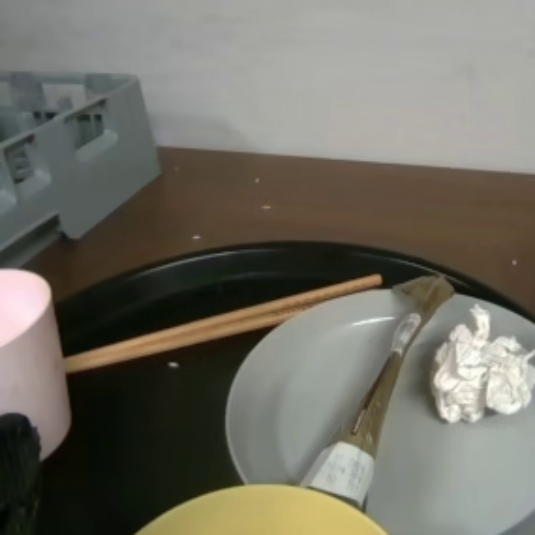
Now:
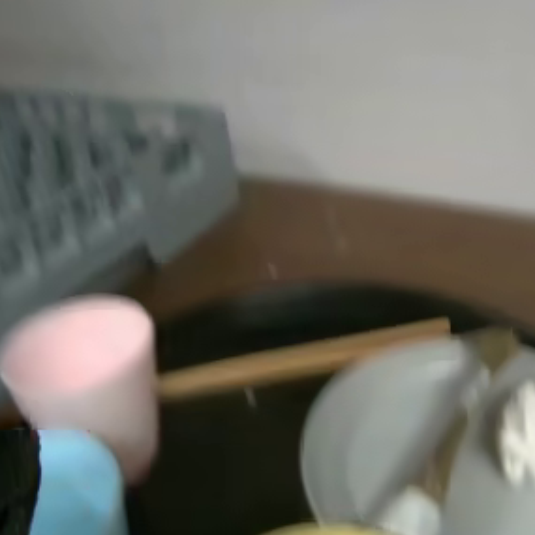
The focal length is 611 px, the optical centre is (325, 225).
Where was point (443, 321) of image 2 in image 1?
[375, 278]
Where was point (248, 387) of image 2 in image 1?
[171, 358]
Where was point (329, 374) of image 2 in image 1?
[258, 338]
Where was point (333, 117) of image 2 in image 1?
[254, 80]
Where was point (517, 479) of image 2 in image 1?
[453, 420]
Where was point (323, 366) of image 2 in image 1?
[251, 331]
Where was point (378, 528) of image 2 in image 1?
[308, 487]
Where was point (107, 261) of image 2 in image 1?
[13, 239]
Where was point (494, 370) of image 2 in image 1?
[427, 318]
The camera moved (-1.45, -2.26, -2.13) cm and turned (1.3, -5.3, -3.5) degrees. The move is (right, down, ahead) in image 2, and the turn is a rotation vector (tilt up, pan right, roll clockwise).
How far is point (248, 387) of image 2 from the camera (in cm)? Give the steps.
In image 1: (171, 358)
Lens distortion: small
With the camera's turn undone = (171, 358) rotated by (-1.3, 5.3, 3.5) degrees = (221, 362)
Disparity in x = 221 - 248 = -27 px
Pixels from centre = 221 - 325 = -104 px
Depth = (focal length * move right - pixels from centre * move ahead) / disparity = (611 * (-1.45) - (-104) * (-2.13)) / (-27) = (-885.95 - 221.52) / (-27) = -1107.47 / (-27) = 41.0 cm
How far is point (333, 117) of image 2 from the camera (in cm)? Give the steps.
In image 1: (254, 80)
Lens distortion: small
With the camera's turn undone = (254, 80) rotated by (-1.3, 5.3, 3.5) degrees = (319, 93)
Disparity in y = 93 - 117 = -24 px
Pixels from centre = 93 - 225 = -132 px
Depth = (focal length * move down - pixels from centre * move ahead) / disparity = (611 * (-2.26) - (-132) * (-2.13)) / (-24) = (-1380.86 - 281.16) / (-24) = -1662.02 / (-24) = 69.3 cm
